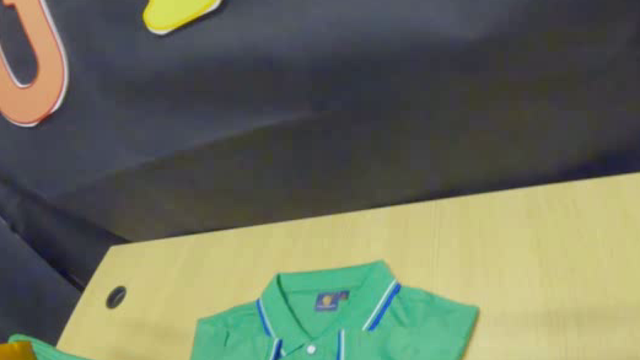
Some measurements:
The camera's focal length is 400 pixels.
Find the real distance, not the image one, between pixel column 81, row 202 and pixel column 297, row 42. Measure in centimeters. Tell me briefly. The Euclidean distance from pixel column 81, row 202 to pixel column 297, row 42 measures 55 cm.
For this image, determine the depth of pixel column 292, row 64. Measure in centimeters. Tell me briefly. From the viewpoint of this photo, pixel column 292, row 64 is 40 cm away.
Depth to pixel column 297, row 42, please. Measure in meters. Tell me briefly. From the lens, pixel column 297, row 42 is about 0.38 m away.
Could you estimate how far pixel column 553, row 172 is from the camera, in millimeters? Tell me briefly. Pixel column 553, row 172 is at a depth of 426 mm.
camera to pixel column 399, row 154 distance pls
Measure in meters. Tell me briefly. From where the picture was taken, pixel column 399, row 154 is about 0.46 m away.
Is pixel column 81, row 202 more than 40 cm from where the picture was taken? Yes.
